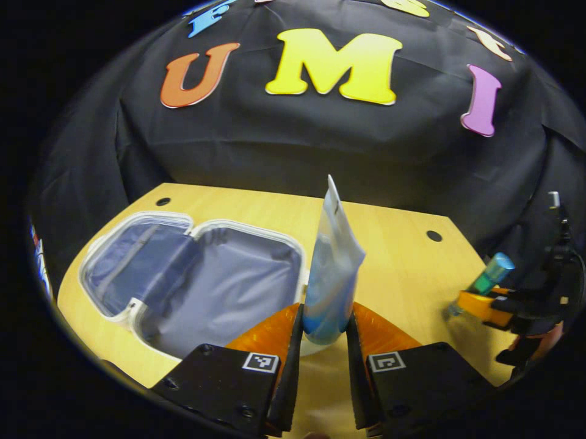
If you measured straight from point column 237, row 185 to point column 279, row 127 with a ruler, what would you get?
A) 0.655 m
B) 1.080 m
C) 0.241 m
D) 0.397 m
C) 0.241 m
Based on this photo, what's the distance between point column 413, row 106 and point column 414, row 277?
A) 0.470 m
B) 0.117 m
C) 0.234 m
D) 0.944 m
A) 0.470 m
What depth does the camera see point column 414, row 277 at?
A) 0.803 m
B) 0.320 m
C) 1.272 m
D) 0.507 m
B) 0.320 m
closer one? point column 461, row 253 / point column 237, row 185
A) point column 461, row 253
B) point column 237, row 185
A) point column 461, row 253
What distance separates point column 413, row 106 from the camera?
A) 3.042 m
B) 0.700 m
C) 0.336 m
D) 1.459 m
C) 0.336 m
Point column 279, row 127 is it farther from camera than point column 228, row 175?
A) Yes
B) No
B) No
How far does the camera sit from point column 441, row 247?
A) 0.387 m
B) 0.184 m
C) 0.267 m
A) 0.387 m
Length of the straight line joining point column 461, row 253 and point column 441, row 247?
A) 0.074 m
B) 0.162 m
A) 0.074 m
